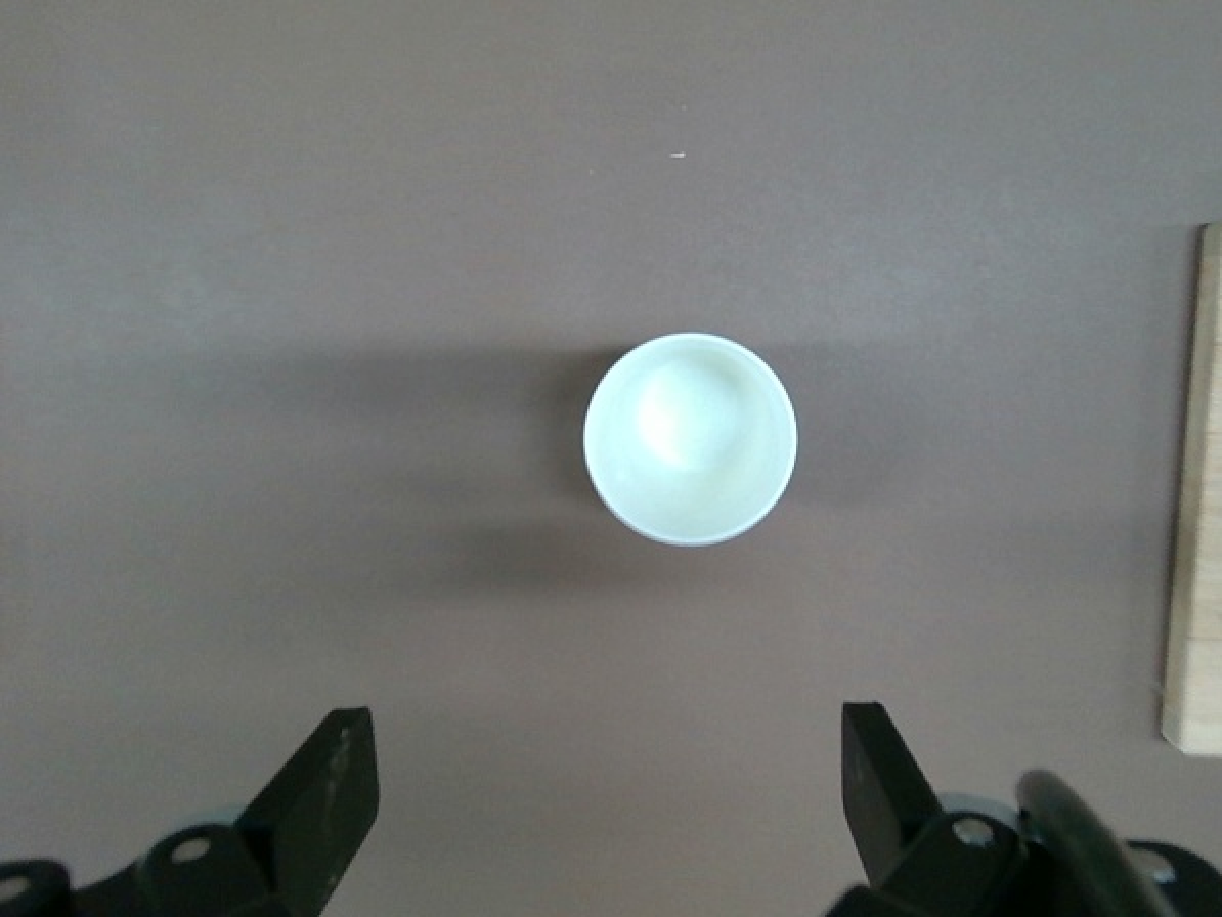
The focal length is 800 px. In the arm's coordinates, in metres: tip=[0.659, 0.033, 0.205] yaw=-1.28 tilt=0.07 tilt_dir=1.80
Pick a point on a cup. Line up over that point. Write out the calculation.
Cup: at (692, 439)
Spot straight below the gripper: (664, 507)
Offset right in the image ≈ 0.013 m
Offset up in the image ≈ 0.032 m
Image right, in the arm's axes = (cos(yaw), sin(yaw)) = (cos(-1.28), sin(-1.28)) = (0.287, -0.958)
Image up, in the arm's axes = (-sin(yaw), cos(yaw)) = (0.958, 0.287)
Move = offset right × image right + offset up × image up = 0.013 × (0.287, -0.958) + 0.032 × (0.958, 0.287) = (0.034, -0.003) m
Goal = tip + move = (0.659, 0.033) + (0.034, -0.003) = (0.693, 0.030) m
Length of the move = √(0.034² + (-0.003)²) = 0.034 m
Already lined up (within 0.02 m)? 0.034 ≥ 0.02, so no
